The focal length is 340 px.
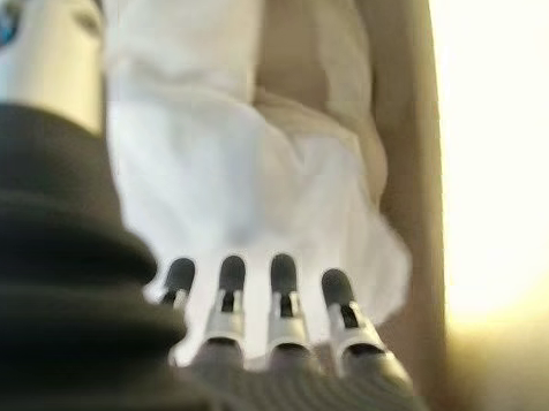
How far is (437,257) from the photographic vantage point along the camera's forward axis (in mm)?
368

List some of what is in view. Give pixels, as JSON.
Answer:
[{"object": "white cloth", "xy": [242, 173]}]

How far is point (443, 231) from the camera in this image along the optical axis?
359mm

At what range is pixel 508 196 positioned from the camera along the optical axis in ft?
1.524

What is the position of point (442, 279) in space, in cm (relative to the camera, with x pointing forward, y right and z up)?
(37.8, 17.5, -7.9)

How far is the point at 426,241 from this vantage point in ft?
1.187

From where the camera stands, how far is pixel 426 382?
16.91 inches

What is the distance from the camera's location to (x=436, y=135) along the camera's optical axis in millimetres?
323

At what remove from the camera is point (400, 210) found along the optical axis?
1.163ft

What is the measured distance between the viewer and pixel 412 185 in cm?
34.3

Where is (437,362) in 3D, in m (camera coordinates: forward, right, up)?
(0.417, 0.193, -0.187)
